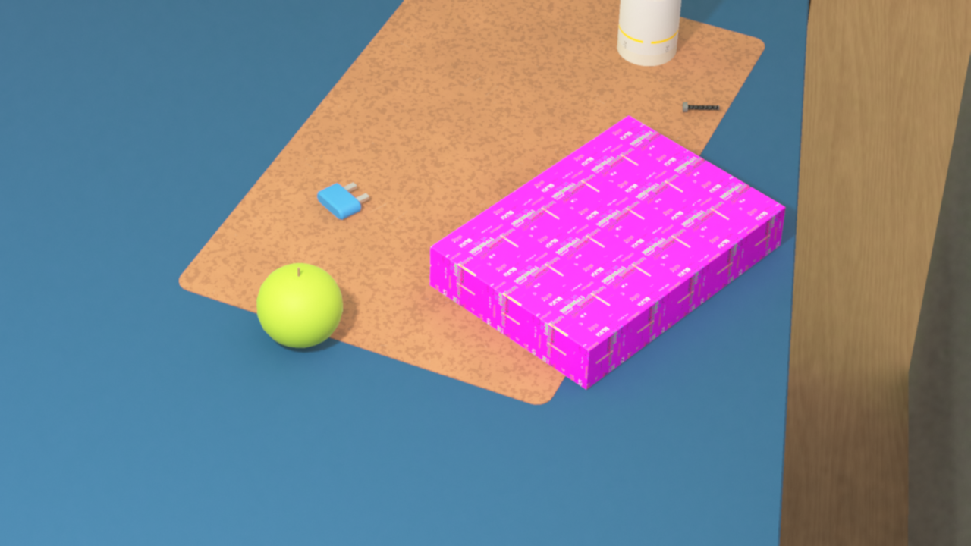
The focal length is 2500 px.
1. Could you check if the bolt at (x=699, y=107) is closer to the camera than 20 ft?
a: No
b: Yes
b
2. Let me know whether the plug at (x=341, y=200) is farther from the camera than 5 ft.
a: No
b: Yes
b
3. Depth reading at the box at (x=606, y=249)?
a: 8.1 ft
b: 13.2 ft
a
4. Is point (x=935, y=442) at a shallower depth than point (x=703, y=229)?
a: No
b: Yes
a
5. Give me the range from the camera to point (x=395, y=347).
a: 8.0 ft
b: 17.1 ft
a
